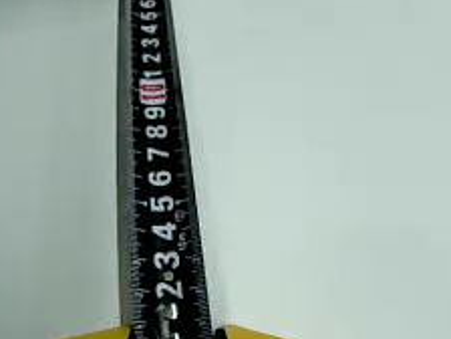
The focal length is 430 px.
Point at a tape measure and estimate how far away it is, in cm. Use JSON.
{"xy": [170, 321], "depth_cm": 10.9}
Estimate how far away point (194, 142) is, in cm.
17.2
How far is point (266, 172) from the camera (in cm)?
16.5
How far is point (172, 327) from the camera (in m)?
0.108
